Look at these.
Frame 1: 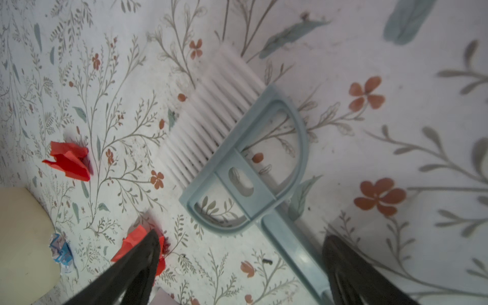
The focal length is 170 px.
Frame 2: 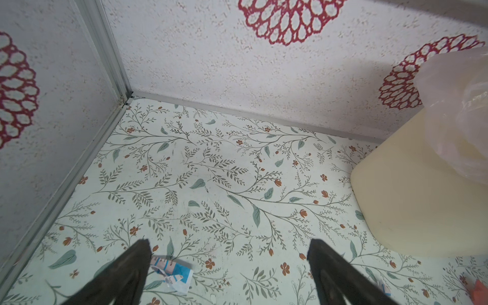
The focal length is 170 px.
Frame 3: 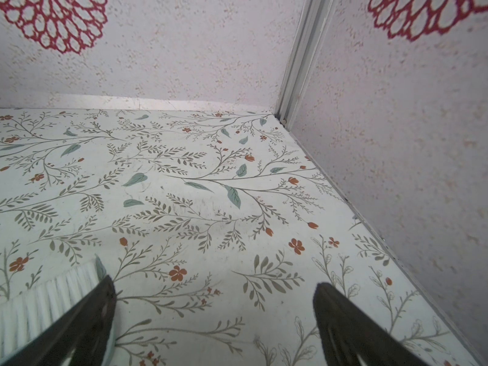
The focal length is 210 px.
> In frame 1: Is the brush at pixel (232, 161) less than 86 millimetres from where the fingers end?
yes
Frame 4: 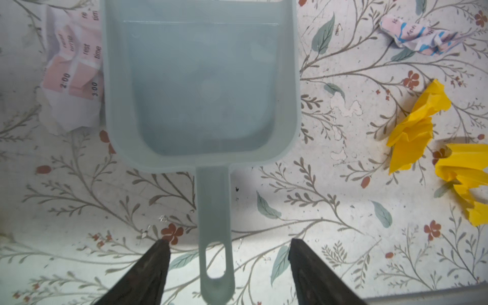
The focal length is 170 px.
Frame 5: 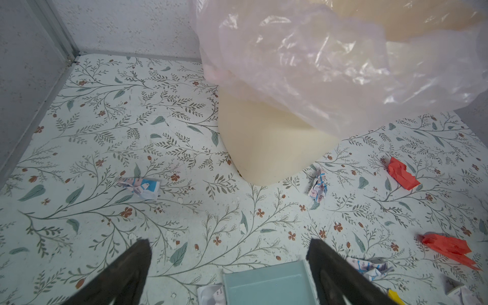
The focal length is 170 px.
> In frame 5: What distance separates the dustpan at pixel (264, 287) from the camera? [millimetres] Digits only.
255
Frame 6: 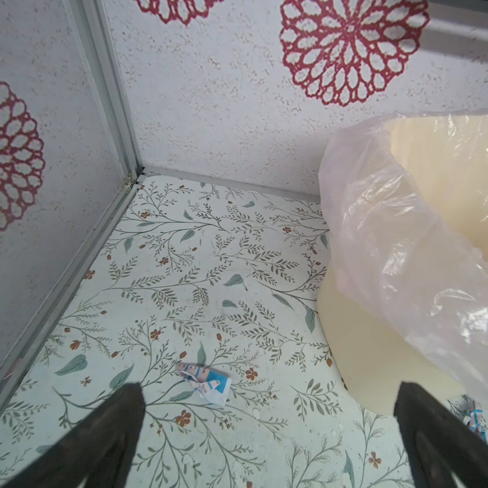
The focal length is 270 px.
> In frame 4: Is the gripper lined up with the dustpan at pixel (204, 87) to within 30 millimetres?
no
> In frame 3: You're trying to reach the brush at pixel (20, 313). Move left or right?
left
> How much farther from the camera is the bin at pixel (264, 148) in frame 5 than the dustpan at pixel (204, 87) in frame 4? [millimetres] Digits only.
89
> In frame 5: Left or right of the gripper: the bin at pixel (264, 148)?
right
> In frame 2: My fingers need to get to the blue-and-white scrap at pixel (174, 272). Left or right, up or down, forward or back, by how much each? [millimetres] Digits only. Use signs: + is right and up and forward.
-81, -182, +96
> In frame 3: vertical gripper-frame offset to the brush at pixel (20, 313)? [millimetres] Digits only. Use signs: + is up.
-66
